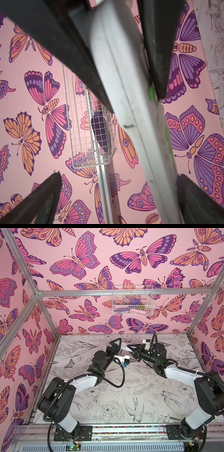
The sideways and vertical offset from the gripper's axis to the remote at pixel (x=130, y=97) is 0.01 m to the right and 0.07 m up.
